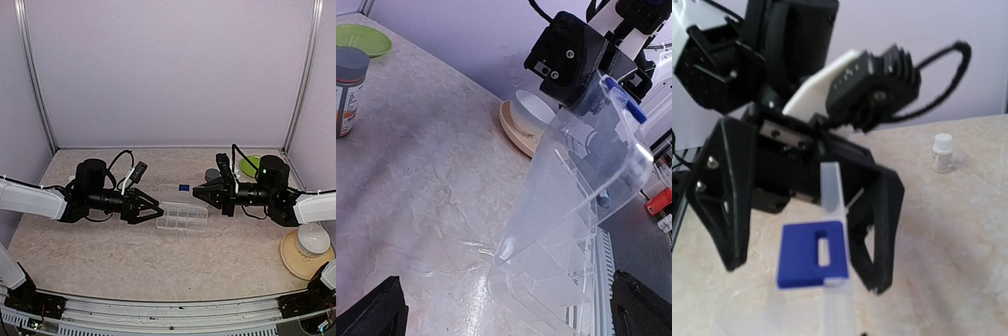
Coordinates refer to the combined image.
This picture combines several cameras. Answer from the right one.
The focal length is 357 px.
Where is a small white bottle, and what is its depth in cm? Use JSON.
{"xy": [942, 153], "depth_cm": 56.9}
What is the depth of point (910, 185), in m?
0.561
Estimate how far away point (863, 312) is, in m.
0.360
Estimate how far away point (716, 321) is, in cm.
35.8
